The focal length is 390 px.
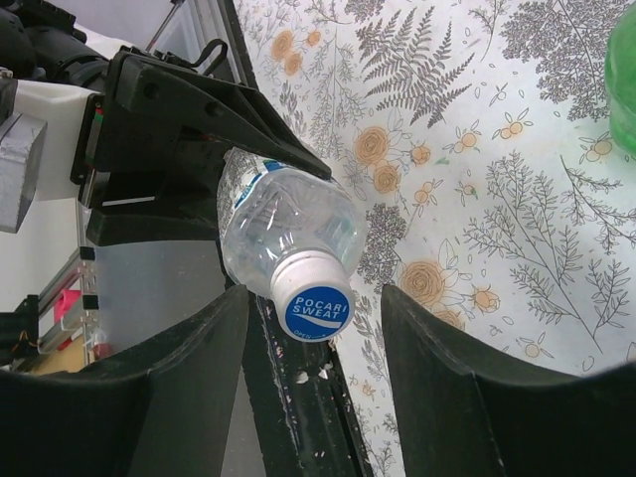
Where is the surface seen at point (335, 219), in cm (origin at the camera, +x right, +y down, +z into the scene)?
(0.8, -1.1, 17.4)

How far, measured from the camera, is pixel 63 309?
0.83 meters

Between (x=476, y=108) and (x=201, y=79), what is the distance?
0.749ft

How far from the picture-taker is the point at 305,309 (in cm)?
14.2

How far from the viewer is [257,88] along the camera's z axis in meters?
0.52

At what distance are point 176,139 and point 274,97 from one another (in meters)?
0.30

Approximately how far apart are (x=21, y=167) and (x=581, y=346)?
1.076 feet

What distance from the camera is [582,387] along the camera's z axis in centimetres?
4.1

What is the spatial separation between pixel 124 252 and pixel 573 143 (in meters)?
0.70

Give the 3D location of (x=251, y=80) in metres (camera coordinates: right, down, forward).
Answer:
(-0.091, -0.221, 0.532)

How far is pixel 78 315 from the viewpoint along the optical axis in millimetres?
775

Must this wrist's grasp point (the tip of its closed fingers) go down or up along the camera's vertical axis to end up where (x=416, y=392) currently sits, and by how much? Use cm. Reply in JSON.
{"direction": "down", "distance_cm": 1.7}

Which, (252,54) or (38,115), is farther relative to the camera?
(252,54)

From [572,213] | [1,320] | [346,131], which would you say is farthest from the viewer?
[1,320]

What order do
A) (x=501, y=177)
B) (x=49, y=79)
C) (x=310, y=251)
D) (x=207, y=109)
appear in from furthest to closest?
(x=501, y=177) → (x=49, y=79) → (x=207, y=109) → (x=310, y=251)

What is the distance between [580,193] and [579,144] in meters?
0.04

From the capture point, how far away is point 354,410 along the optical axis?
0.37 m

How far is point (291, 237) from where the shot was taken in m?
0.17

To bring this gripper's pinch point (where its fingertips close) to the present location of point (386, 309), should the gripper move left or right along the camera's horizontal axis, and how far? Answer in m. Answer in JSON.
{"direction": "right", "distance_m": 0.025}

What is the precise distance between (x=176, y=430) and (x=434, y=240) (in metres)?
0.29

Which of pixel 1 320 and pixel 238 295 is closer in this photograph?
pixel 238 295

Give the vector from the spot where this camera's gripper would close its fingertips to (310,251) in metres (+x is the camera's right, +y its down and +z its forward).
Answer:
(-0.002, -0.016, 0.005)

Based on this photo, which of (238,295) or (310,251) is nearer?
(238,295)

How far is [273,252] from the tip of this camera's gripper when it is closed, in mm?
30

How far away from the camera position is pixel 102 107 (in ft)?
0.62

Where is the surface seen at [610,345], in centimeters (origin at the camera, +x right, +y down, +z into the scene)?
(18.9, 6.6, 25.0)

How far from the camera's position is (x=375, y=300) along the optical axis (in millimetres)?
366
